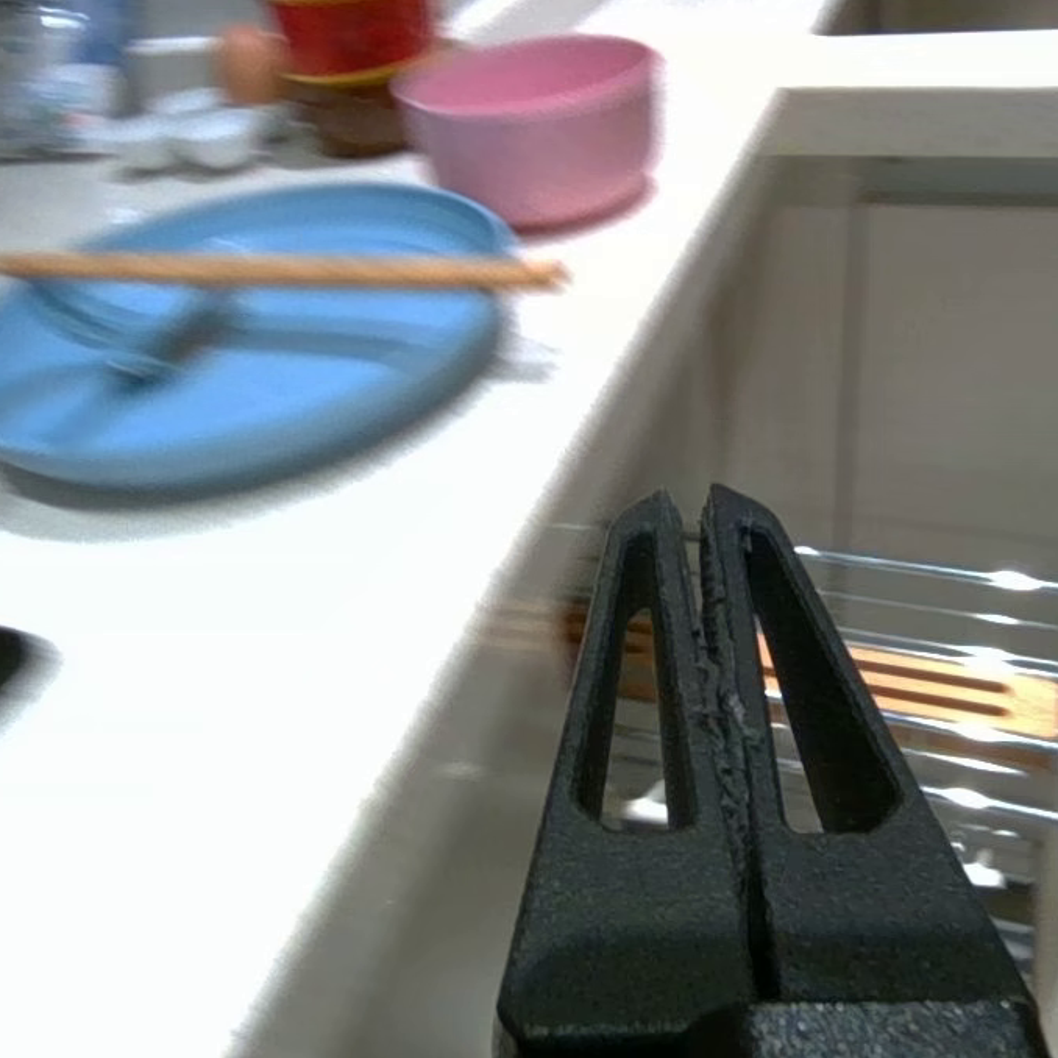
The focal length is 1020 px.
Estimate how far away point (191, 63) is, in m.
0.591
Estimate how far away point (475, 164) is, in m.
0.408
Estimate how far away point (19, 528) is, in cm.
29.1
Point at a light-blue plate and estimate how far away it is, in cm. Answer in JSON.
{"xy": [322, 364], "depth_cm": 33.6}
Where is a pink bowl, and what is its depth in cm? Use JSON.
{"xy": [529, 111], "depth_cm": 39.4}
